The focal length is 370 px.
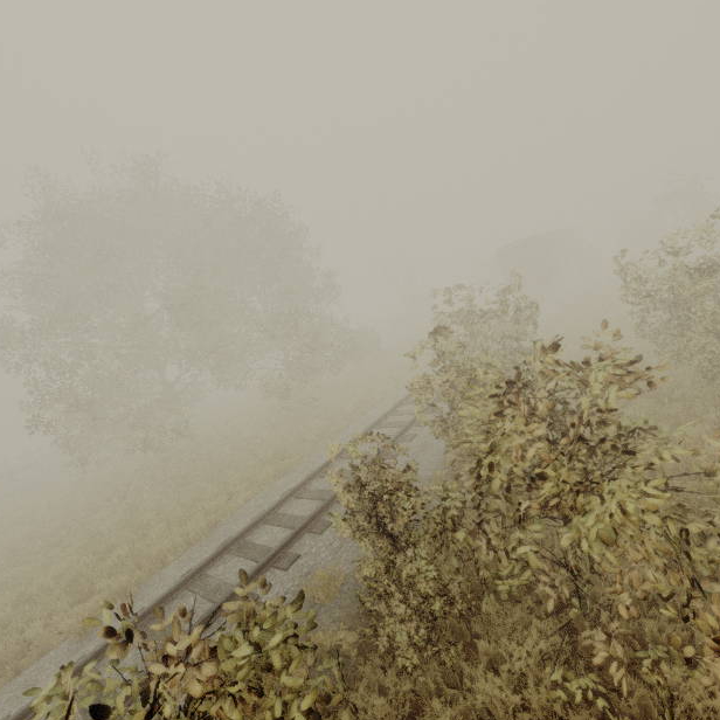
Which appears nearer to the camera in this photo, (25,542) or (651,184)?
(25,542)

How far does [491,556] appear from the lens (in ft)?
16.1

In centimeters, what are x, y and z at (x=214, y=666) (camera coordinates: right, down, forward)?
(-101, 214, 260)

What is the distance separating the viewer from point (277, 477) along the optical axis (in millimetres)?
12833

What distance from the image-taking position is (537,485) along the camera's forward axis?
206 inches

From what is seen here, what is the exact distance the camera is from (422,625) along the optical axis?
4681 mm

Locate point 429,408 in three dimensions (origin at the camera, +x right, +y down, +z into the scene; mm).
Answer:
(2449, 1714, 13187)

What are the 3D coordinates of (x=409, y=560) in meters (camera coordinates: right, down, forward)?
(0.62, 2.51, 4.68)

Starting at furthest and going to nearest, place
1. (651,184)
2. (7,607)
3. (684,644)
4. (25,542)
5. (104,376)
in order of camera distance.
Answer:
(651,184) → (104,376) → (25,542) → (7,607) → (684,644)

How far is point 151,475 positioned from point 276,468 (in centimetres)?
836

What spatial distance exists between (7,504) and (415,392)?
86.6 ft

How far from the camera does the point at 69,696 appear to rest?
2.74 metres

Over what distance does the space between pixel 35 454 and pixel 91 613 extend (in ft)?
111

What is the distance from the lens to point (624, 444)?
473 cm

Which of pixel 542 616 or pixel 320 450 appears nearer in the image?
pixel 542 616

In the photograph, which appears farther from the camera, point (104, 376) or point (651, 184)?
point (651, 184)

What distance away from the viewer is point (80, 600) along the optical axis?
9.24 meters

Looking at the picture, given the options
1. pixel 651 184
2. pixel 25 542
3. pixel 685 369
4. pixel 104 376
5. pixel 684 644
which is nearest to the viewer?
pixel 684 644

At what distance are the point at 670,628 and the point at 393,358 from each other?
22288 mm

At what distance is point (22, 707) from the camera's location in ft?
18.4

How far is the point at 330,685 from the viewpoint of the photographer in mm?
3311
